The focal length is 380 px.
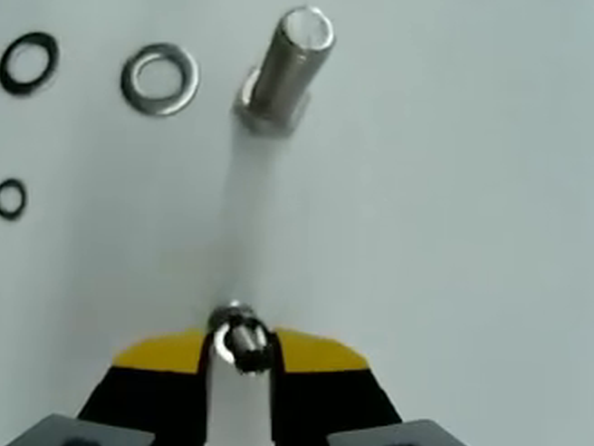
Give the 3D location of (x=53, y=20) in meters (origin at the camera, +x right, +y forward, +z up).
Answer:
(-0.117, 0.140, 0.097)

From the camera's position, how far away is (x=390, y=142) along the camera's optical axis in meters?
0.179

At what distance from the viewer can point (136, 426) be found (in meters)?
0.064

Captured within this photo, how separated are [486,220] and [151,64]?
187mm

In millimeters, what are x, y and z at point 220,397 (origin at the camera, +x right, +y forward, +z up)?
(-30, 151, -76)

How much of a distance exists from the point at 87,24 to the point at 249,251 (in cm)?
13.2

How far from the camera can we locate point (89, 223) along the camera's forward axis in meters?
0.142

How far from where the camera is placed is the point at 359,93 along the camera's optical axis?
6.98 inches

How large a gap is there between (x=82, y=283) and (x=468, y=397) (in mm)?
204

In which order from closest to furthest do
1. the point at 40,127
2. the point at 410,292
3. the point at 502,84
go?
the point at 40,127 → the point at 410,292 → the point at 502,84

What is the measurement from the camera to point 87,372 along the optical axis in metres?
0.137

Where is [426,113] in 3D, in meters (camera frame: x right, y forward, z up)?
(0.069, 0.187, 0.054)

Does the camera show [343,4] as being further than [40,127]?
Yes

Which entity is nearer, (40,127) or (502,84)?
(40,127)

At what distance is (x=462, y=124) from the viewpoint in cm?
19.3

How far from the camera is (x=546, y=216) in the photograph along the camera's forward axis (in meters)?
0.208

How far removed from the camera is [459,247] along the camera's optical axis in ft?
0.611

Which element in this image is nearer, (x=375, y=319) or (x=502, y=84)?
(x=375, y=319)

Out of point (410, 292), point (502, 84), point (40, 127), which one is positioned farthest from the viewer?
point (502, 84)

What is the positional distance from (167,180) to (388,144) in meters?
0.104

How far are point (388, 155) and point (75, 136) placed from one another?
0.144 metres

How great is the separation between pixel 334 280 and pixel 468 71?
0.468ft

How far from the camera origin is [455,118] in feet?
0.630
